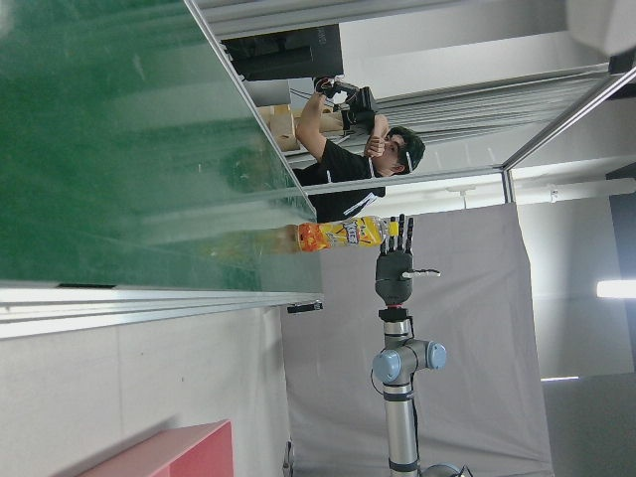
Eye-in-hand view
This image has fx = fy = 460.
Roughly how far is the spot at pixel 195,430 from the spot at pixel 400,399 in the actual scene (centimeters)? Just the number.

67.5

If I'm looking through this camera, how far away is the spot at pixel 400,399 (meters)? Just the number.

1.198

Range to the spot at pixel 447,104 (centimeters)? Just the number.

275.7

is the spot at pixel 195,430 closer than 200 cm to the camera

Yes

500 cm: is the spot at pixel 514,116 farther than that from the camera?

No

